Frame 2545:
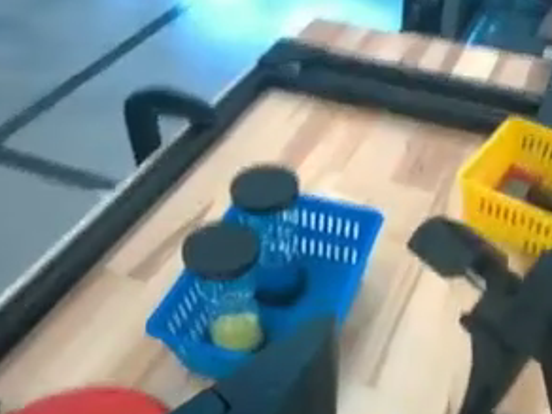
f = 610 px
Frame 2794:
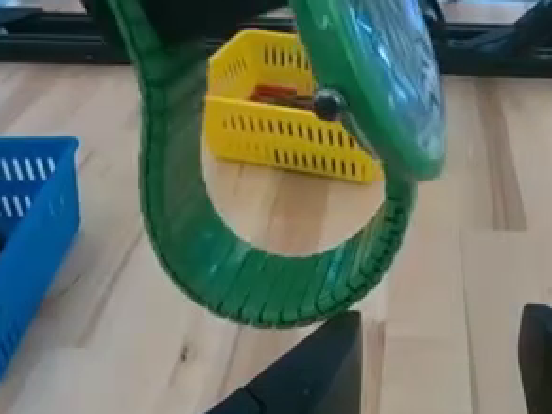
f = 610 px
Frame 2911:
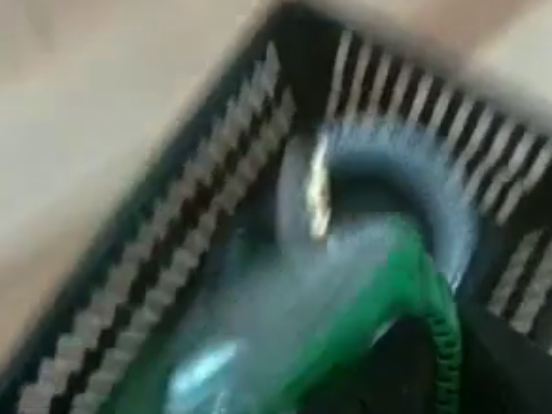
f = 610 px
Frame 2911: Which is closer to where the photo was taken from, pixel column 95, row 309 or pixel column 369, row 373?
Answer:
pixel column 369, row 373
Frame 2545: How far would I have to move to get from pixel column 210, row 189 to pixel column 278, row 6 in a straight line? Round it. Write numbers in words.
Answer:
eight feet
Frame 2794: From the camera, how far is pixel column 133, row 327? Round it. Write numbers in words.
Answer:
one foot
